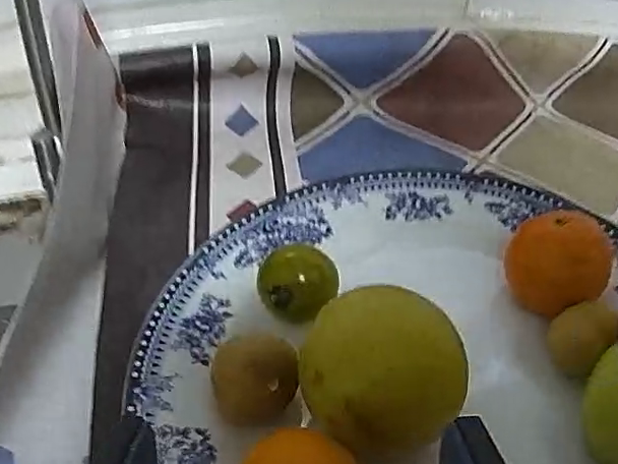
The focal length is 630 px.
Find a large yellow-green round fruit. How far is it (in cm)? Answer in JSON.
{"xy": [384, 368], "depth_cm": 15.4}
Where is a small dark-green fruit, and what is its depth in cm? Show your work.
Position in the image: (298, 280)
Opposite edges: (268, 310), (324, 253)
Size in pixels = sqrt((324 - 268)^2 + (310 - 253)^2) = 80 px
Physical size ≈ 2.7 cm
Distance from the camera = focal length * physical size / size in pixels = 630 * 2.7 / 80 = 21.3 cm
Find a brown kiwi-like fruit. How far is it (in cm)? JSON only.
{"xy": [255, 379], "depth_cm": 17.6}
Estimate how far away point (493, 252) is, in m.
0.24
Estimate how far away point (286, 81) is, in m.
0.30
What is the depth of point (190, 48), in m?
0.29
